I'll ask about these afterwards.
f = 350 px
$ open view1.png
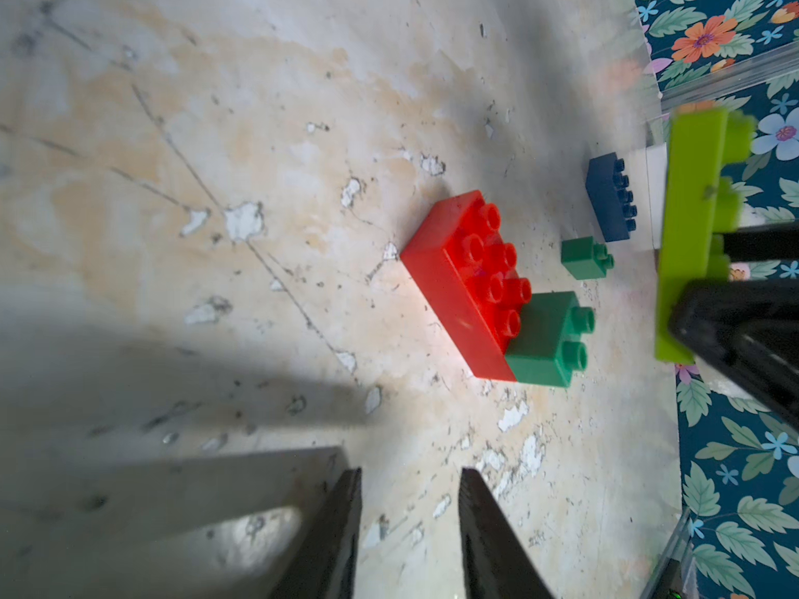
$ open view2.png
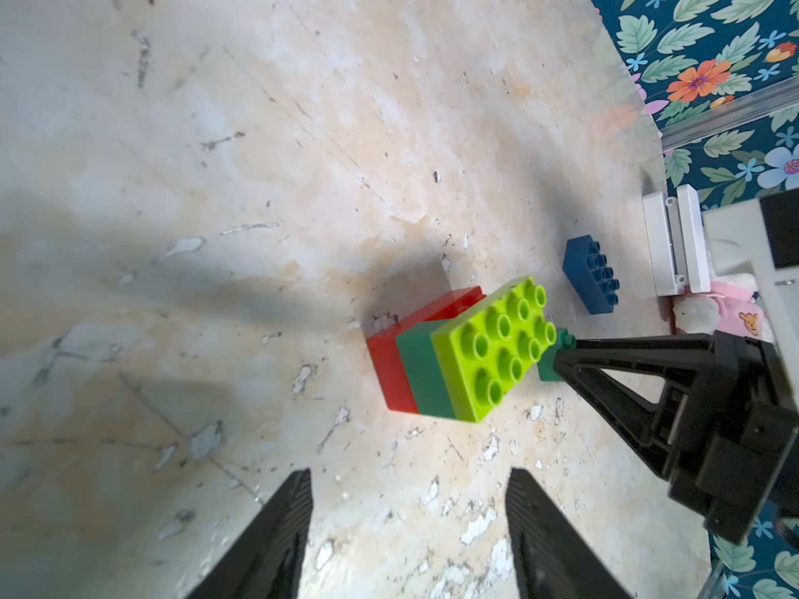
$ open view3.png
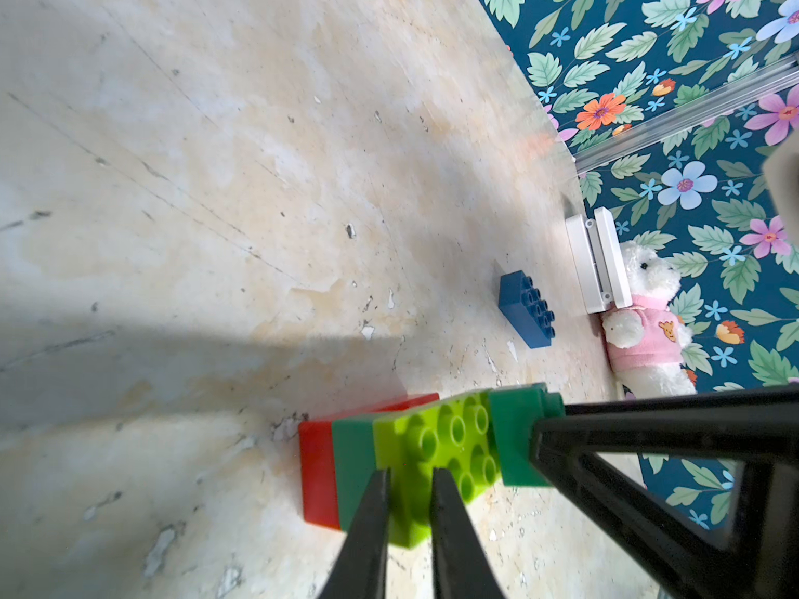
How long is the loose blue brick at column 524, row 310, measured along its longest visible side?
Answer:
About 68 millimetres.
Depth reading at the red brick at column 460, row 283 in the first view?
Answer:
It's roughly 111 millimetres from the lens.
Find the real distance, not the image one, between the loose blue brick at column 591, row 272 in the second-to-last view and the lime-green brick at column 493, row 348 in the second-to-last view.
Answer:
Just about 198 millimetres.
